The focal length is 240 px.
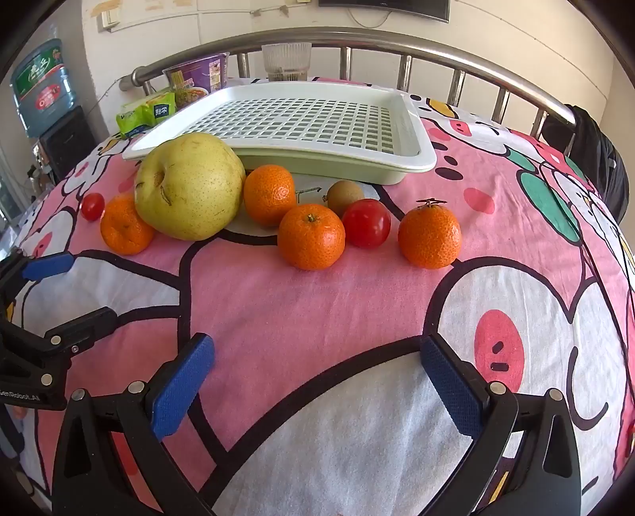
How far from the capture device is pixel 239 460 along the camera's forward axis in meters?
0.078

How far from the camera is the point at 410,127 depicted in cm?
20.0

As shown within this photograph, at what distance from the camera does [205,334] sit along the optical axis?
102mm

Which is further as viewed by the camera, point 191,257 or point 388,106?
point 388,106

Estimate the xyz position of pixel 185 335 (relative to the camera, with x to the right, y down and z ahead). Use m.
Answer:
(-0.069, 0.037, 0.114)

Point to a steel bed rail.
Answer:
[397, 44]

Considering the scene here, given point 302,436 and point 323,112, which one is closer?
point 302,436

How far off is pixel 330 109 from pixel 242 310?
11.24 inches

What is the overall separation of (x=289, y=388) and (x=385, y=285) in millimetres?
75

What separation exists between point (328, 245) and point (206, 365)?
0.083 meters

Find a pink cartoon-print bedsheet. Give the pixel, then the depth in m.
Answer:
(301, 301), 0.127 m

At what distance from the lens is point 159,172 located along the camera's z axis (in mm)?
112

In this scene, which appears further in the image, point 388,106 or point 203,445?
point 388,106

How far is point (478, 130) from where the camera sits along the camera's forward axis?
30.2 centimetres

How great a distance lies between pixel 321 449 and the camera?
0.083 m

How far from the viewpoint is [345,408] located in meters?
0.094

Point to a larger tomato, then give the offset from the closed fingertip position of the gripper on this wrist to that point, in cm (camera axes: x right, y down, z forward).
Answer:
[366,222], offset (2.7, -6.0, 0.3)

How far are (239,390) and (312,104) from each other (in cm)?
34.7

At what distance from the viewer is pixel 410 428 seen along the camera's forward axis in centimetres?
8.6

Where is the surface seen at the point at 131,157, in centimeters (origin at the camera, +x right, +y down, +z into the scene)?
(-18.7, -10.9, 17.8)
